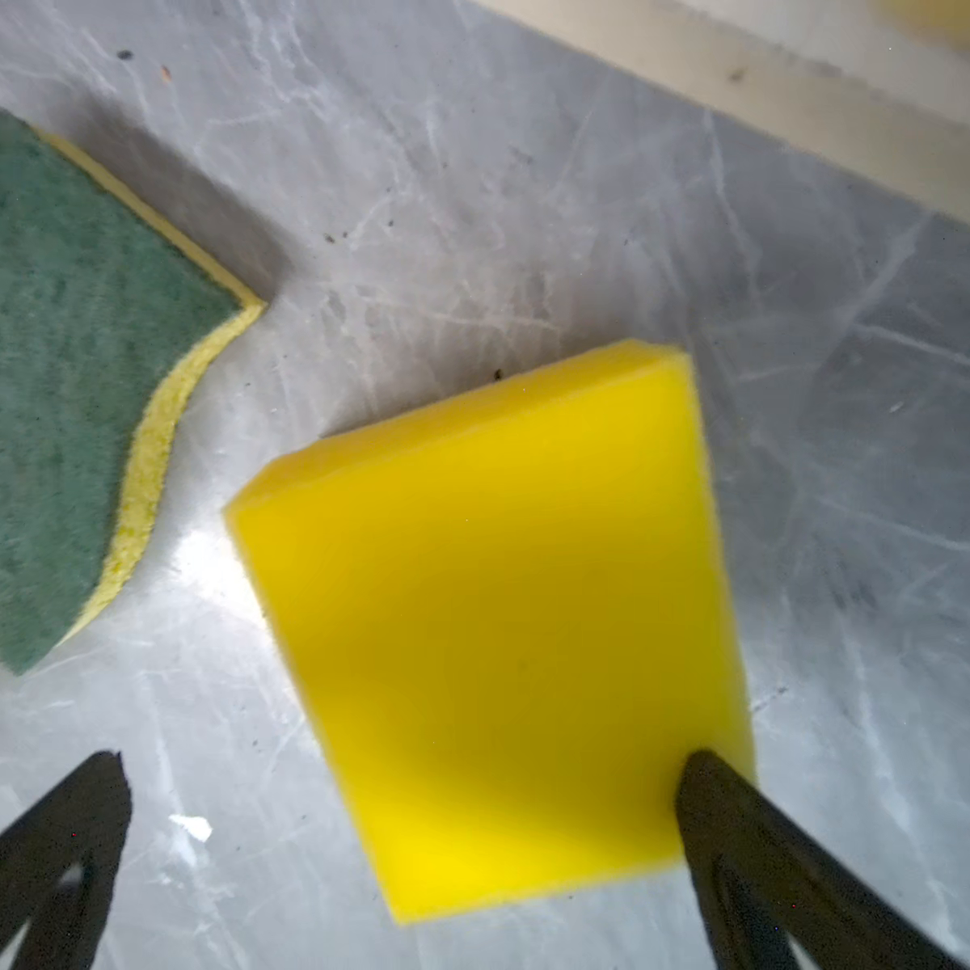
[request] If I exchange the positions of the yellow rectangular foam sponge near (483, 560) and the green-topped sponge near (68, 314), which way does the yellow rectangular foam sponge near (483, 560) travel in this photo, left or right?
[reply] Left
[request] Suppose the green-topped sponge near (68, 314) and a cup placed at the exact middle of the image trade positions. Which way does the green-topped sponge near (68, 314) travel, right or left?
[reply] Right
